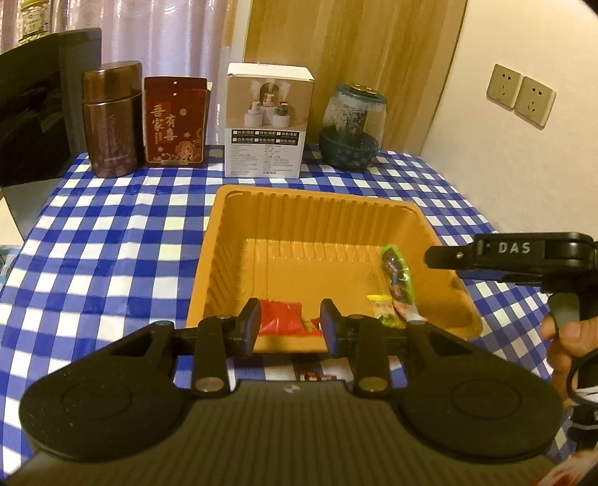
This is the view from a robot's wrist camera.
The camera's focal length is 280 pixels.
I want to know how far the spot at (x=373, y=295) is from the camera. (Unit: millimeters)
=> Looks like 313 mm.
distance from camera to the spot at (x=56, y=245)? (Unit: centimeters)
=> Close to 27.9 cm.
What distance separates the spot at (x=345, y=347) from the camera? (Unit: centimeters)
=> 9.6 cm.
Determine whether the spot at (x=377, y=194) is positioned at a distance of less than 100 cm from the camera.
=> yes
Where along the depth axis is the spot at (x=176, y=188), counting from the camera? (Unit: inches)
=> Estimated at 16.5 in.
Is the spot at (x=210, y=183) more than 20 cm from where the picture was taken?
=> yes
